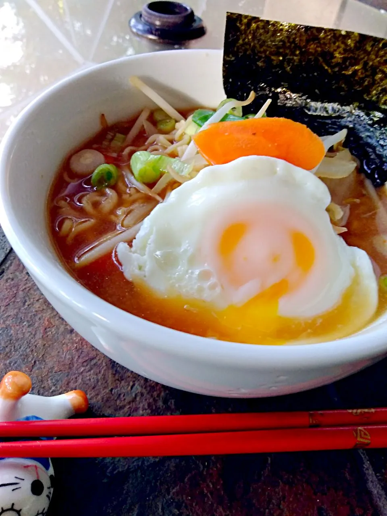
<question>closest to cam between the carrot slice and the spot at pixel (7, 409)?</question>
<answer>the spot at pixel (7, 409)</answer>
<question>closest to cam between the spot at pixel (364, 83) and the spot at pixel (155, 424)?</question>
<answer>the spot at pixel (155, 424)</answer>
<question>Length of the straight line joining the carrot slice near (260, 141) and the poached egg near (255, 255)?</question>
<answer>4.9 cm</answer>
